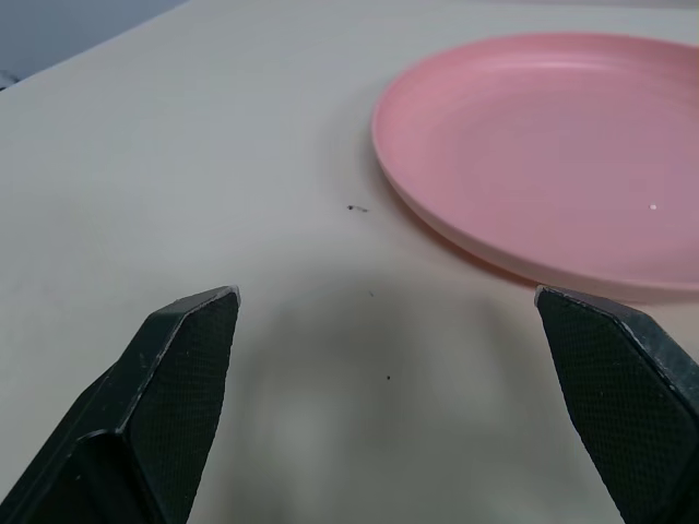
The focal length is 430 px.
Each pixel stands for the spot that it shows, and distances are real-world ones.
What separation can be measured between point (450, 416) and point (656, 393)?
0.200 feet

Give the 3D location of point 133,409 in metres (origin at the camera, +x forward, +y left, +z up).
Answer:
(0.059, 0.030, -0.020)

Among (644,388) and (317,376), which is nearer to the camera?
(644,388)

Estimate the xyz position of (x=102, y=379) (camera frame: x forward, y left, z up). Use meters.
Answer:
(0.065, 0.038, -0.018)

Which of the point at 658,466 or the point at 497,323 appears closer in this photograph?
the point at 658,466

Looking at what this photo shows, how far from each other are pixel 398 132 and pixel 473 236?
3.27 inches

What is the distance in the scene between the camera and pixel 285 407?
12.5 cm

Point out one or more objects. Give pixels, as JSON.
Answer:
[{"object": "pink plate", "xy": [547, 154]}]

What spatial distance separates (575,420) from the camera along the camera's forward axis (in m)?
0.087

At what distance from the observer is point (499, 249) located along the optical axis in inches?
5.63

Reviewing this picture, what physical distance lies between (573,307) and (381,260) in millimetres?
85

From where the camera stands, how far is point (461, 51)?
0.242 m

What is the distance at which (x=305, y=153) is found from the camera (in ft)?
0.714

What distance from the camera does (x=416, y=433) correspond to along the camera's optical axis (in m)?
0.116

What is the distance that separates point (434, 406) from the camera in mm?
120

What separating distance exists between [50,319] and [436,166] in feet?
0.552

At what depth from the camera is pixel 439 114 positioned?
0.227m

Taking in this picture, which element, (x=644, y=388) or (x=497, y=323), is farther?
(x=497, y=323)
